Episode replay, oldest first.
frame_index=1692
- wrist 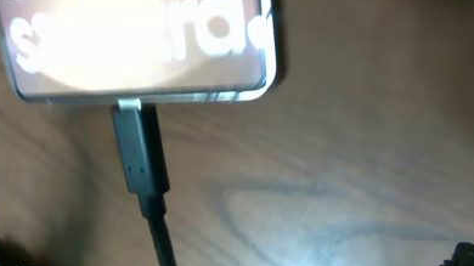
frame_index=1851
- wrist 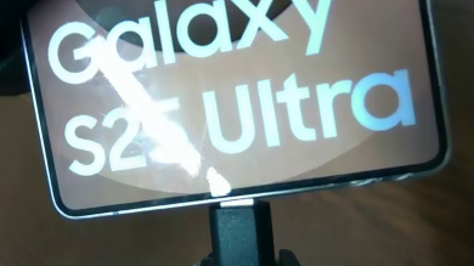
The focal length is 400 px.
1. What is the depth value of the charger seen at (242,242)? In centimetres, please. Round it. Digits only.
8
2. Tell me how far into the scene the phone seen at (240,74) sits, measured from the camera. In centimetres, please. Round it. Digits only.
7
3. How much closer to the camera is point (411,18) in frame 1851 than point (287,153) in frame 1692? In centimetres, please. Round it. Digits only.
23
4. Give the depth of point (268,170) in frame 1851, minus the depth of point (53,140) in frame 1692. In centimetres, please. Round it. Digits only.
-35
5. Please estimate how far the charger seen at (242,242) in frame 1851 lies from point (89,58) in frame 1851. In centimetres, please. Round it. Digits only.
5
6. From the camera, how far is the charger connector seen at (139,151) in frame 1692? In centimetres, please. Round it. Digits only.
9
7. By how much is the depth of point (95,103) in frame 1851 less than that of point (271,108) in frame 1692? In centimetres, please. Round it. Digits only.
23
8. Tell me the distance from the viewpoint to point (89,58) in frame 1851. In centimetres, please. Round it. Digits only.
8
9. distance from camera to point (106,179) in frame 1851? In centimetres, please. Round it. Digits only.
8
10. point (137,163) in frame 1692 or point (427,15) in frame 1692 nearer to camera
point (137,163) in frame 1692
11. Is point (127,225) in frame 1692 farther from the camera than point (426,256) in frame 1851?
Yes.
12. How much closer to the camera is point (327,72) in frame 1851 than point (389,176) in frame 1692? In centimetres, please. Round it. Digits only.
19
